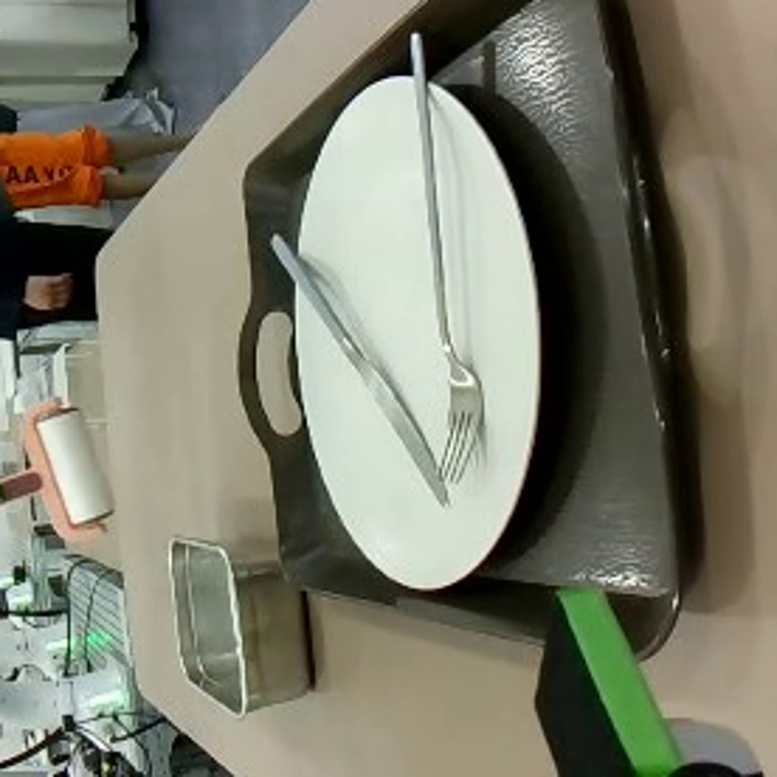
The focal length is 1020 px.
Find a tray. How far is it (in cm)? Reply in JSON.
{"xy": [522, 26], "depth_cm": 42.6}
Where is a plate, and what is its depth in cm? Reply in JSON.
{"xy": [367, 195], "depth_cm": 54.4}
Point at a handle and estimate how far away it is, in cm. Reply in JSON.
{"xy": [418, 46], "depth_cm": 46.4}
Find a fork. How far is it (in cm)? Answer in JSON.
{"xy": [465, 389], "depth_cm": 47.0}
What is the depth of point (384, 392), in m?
0.54
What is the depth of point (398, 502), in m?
0.54
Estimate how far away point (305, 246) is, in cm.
61.6
